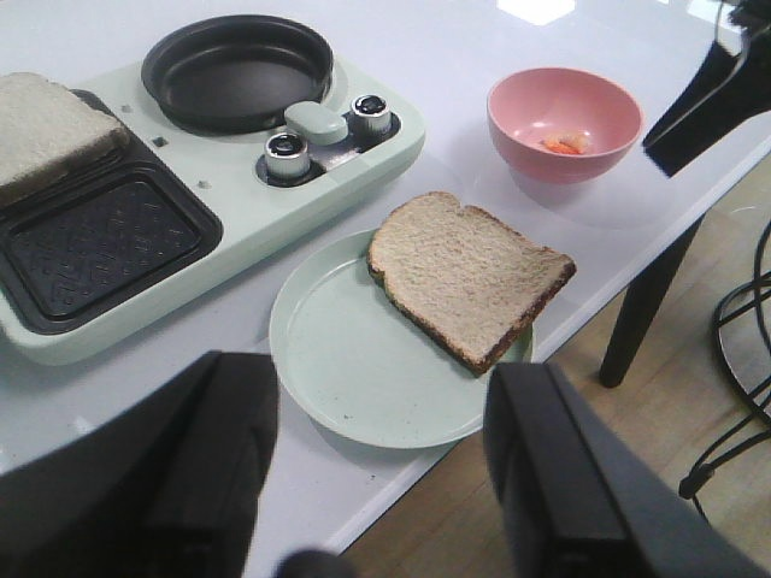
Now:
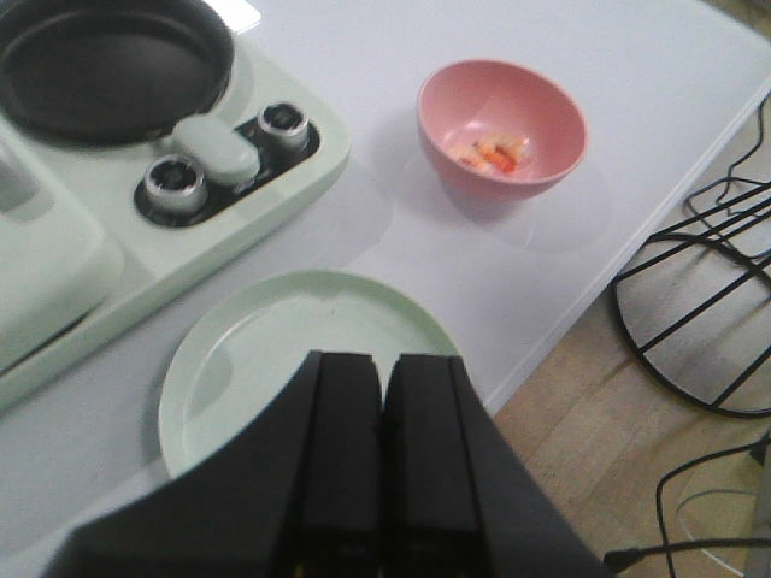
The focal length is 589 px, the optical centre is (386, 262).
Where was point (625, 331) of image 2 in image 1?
[731, 377]
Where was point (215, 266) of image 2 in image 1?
[315, 223]
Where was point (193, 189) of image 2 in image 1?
[299, 155]
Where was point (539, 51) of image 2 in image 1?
[603, 69]
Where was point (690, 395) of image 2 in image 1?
out of view
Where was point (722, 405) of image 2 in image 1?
out of view
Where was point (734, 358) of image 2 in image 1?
out of view
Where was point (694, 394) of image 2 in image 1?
out of view
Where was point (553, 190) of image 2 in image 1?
[617, 177]
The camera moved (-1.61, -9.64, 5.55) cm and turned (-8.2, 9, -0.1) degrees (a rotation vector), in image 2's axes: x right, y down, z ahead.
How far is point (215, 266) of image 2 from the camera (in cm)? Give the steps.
Same point in image 1: (315, 223)
Lens distortion: small
Without the rotation = (315, 223) rotated by (8.2, -9, 0.1) degrees = (216, 134)
Shift in y = 134 - 266 = -132 px
Pixels from centre = 134 - 262 = -128 px
Depth = (focal length * move down - pixels from centre * move ahead) / shift = (589 * (-9.64) - (-128) * 5.55) / (-132) = (-5677.96 - (-710.4)) / (-132) = -4967.56 / (-132) = 37.6 cm
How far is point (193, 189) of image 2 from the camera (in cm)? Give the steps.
Same point in image 1: (299, 155)
Lens distortion: small
Without the rotation = (299, 155) rotated by (8.2, -9, 0.1) degrees = (196, 59)
Shift in y = 59 - 189 = -130 px
Pixels from centre = 59 - 262 = -203 px
Depth = (focal length * move down - pixels from centre * move ahead) / shift = (589 * (-9.64) - (-203) * 5.55) / (-130) = (-5677.96 - (-1126.65)) / (-130) = -4551.31 / (-130) = 35.0 cm
